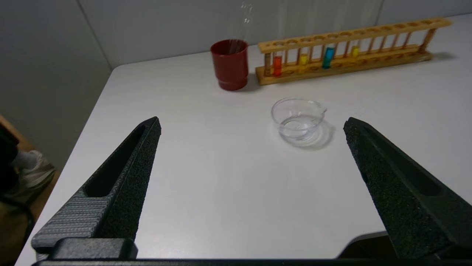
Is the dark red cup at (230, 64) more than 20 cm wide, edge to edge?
no
